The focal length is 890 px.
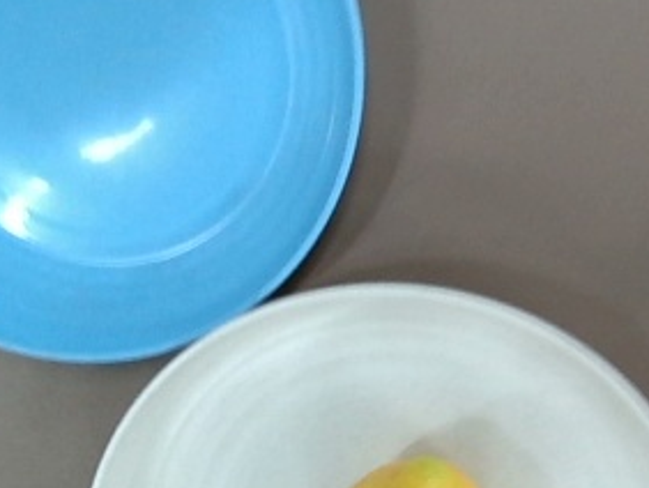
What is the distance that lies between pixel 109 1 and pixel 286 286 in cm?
11.3

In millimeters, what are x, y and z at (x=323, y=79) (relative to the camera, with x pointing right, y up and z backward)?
(1, 54, -298)

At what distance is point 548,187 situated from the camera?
0.301 metres

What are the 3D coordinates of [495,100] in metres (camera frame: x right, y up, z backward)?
(0.059, 0.049, -0.300)

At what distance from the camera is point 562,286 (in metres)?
0.305

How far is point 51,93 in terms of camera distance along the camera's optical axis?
0.328 meters

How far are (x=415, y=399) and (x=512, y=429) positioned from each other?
0.114 ft

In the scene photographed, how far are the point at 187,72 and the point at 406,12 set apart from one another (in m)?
0.077

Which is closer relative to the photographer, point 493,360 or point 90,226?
point 493,360

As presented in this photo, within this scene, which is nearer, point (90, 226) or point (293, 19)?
point (293, 19)

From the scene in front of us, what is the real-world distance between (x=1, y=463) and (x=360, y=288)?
0.170 metres

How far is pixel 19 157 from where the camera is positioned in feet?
1.097

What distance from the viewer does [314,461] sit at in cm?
32.0

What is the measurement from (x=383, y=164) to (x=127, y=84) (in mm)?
91

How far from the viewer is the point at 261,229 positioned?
1.024ft

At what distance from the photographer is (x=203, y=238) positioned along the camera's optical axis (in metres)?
0.322

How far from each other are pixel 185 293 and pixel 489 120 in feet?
0.394

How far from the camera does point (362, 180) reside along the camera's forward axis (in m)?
0.313

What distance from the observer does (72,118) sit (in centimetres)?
32.8

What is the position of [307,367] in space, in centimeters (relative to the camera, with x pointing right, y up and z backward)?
(-0.5, -4.2, -31.0)
